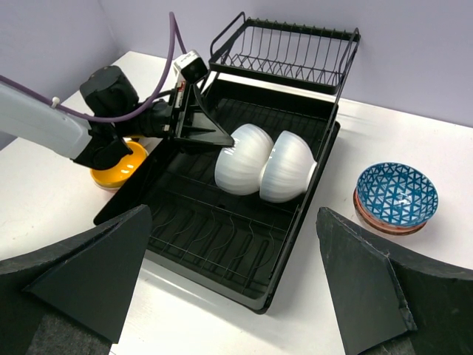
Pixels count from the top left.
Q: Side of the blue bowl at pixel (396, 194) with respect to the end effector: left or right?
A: right
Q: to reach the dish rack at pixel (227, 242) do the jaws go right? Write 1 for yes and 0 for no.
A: 0
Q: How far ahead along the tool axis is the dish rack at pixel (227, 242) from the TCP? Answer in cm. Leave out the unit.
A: 14.8
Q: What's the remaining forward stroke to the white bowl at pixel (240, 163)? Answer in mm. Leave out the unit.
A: 222
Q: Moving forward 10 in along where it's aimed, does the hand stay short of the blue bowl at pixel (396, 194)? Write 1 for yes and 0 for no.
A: 0
